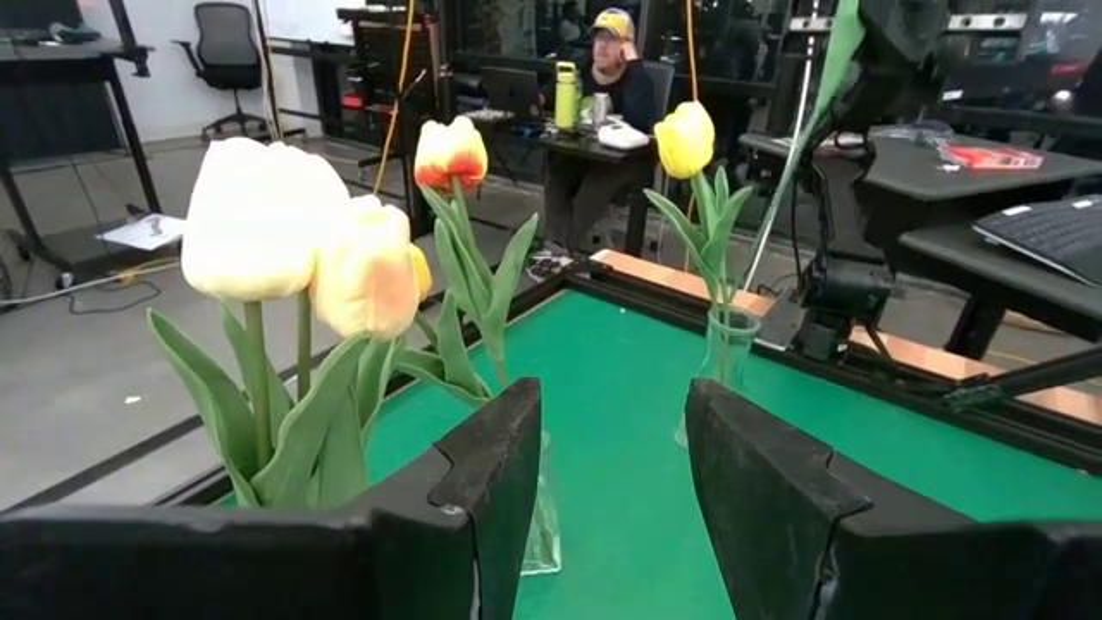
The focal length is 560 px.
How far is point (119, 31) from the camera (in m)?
2.241
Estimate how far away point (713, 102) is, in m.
3.183
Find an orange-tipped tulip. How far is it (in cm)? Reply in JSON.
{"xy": [450, 147], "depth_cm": 32.0}
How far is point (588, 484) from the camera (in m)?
0.510
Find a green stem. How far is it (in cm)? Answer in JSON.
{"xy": [253, 312], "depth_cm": 16.4}
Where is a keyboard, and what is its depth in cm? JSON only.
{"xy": [1051, 231], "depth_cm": 88.4}
